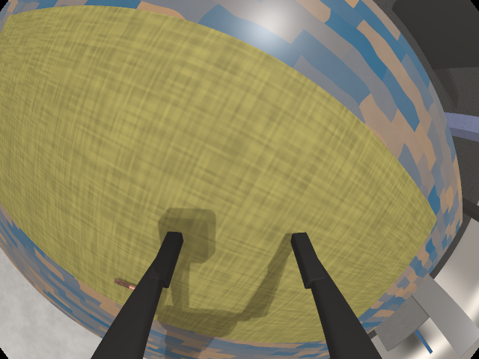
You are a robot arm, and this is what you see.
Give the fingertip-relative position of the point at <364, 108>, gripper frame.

Right by 0.084 meters, up by 0.081 meters, forward by 0.021 meters.

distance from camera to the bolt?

0.115 meters.

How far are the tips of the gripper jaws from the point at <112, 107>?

0.110 meters.

